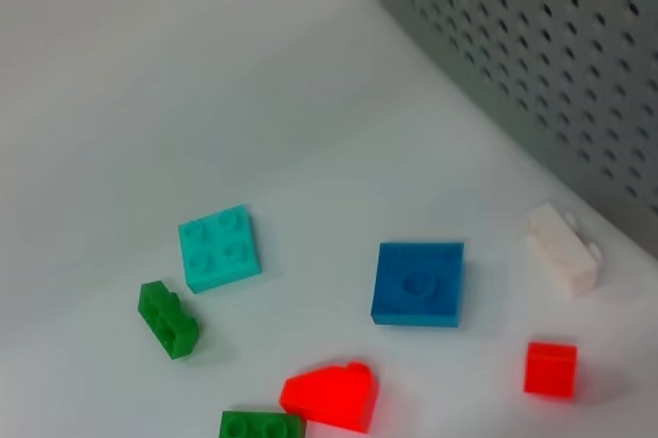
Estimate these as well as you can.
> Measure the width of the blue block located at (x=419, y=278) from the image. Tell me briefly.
Something like 3.2 centimetres.
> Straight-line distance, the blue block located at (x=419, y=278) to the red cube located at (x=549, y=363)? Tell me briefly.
Approximately 5.7 centimetres.
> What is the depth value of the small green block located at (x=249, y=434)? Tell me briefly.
Close to 29.8 centimetres.
